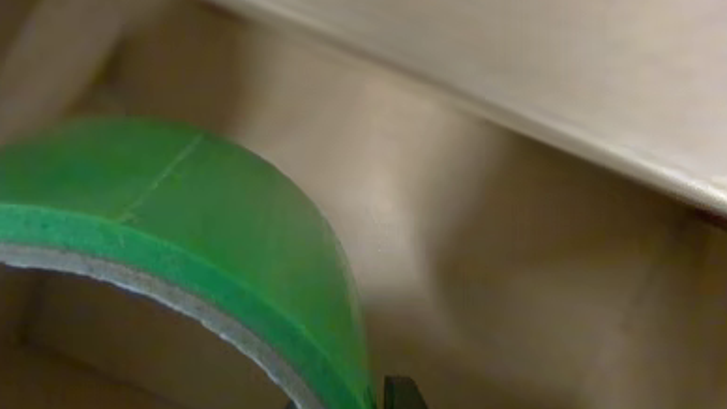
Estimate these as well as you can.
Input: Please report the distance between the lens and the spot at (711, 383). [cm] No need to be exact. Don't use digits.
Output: Fourteen centimetres.
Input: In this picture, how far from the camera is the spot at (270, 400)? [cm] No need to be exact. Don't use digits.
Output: Twenty-one centimetres.
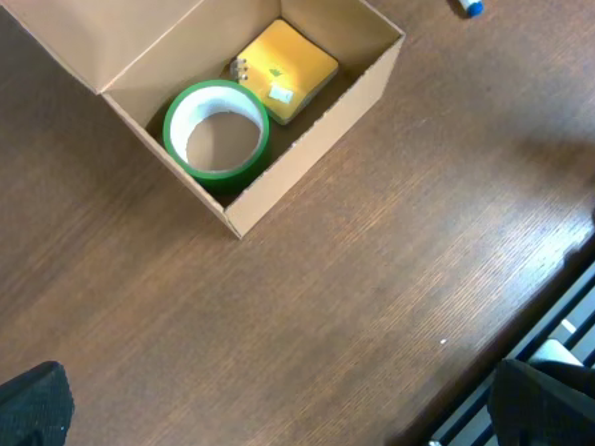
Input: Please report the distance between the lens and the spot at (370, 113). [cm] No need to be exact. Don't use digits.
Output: Forty-two centimetres.
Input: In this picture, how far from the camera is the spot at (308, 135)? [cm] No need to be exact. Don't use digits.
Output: Thirty-two centimetres.
